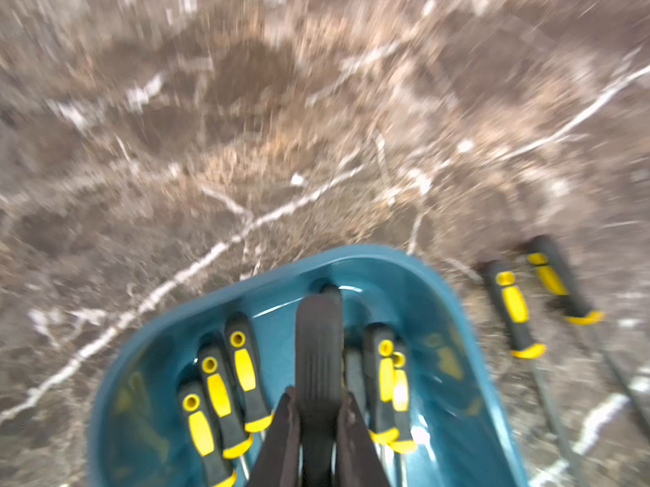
depth of the point at 622,437
About 0.198 m.
how far the point at 544,398 from the point at 533,42
Close to 0.251 m.
How far away does the point at 359,161 sit from the point where this was shot?
About 0.203 m from the camera.
Along the camera's viewing axis, how much farther is the point at 544,398 than the point at 59,332?
The point at 544,398 is 0.026 m farther back.
